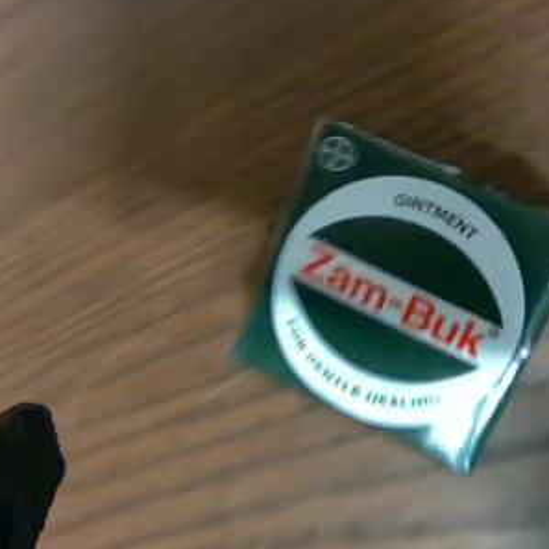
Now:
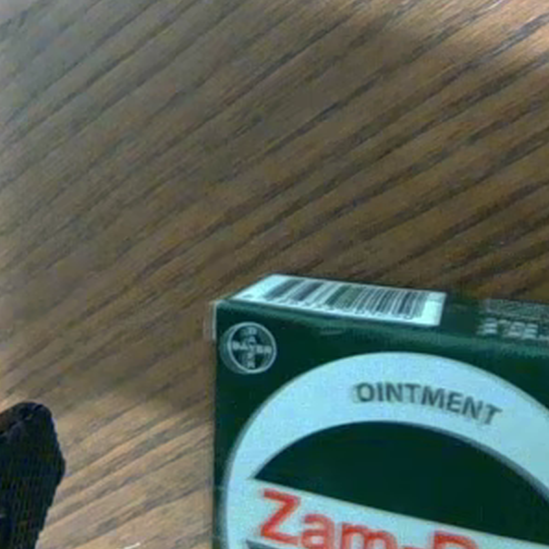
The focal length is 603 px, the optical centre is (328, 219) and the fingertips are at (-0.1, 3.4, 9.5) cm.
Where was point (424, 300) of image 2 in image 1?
[446, 165]
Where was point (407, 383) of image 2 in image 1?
[428, 201]
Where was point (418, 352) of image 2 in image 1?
[443, 184]
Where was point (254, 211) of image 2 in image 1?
[273, 101]
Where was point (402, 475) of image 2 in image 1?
[407, 262]
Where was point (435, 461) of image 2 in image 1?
[429, 251]
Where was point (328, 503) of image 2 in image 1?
[353, 261]
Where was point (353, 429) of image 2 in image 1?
[385, 220]
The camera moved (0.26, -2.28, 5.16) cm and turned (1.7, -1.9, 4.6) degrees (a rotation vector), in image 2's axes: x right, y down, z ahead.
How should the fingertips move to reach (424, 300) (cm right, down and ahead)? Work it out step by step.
Match in image 1: (446, 165)
Lens distortion: small
With the camera's turn undone = (446, 165) rotated by (-1.7, 1.9, -4.6) degrees = (463, 173)
Disparity in y = 173 − 300 = -127 px
Pixels from centre = 173 − 219 = -46 px
Depth = (focal length × move down − pixels from centre × move ahead) / disparity = (603 × (-2.28) − (-46) × 5.16) / (-127) = (-1374.84 − (-237.36)) / (-127) = -1137.48 / (-127) = 9.0 cm
Right of the camera = (x − centre x) × depth / focal length = (424 − 328) × 9.0 / 603 = 1.4 cm
Down from the camera = (y − centre y) × depth / focal length = (300 − 219) × 9.0 / 603 = 1.2 cm
Offset = (right, down, depth) − fingertips = (1.4, 1.2, 9.0) − (-0.1, 3.4, 9.5) = (1.5, -2.2, -0.5) cm
Is that point where the fingertips would close? no
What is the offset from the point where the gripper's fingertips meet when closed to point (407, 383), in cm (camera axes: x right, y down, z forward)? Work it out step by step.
Match in image 1: (428, 201)
Lens distortion: small
With the camera's turn undone = (428, 201) rotated by (-1.7, 1.9, -4.6) degrees = (448, 210)
Disparity in y = 210 − 383 = -173 px
Pixels from centre = 210 − 219 = -9 px
Depth = (focal length × move down − pixels from centre × move ahead) / disparity = (603 × (-2.28) − (-9) × 5.16) / (-173) = (-1374.84 − (-46.44)) / (-173) = -1328.4 / (-173) = 7.7 cm
Right of the camera = (x − centre x) × depth / focal length = (407 − 328) × 7.7 / 603 = 1.0 cm
Down from the camera = (y − centre y) × depth / focal length = (383 − 219) × 7.7 / 603 = 2.1 cm
Offset = (right, down, depth) − fingertips = (1.0, 2.1, 7.7) − (-0.1, 3.4, 9.5) = (1.1, -1.3, -1.8) cm
Is that point where the fingertips would close? no
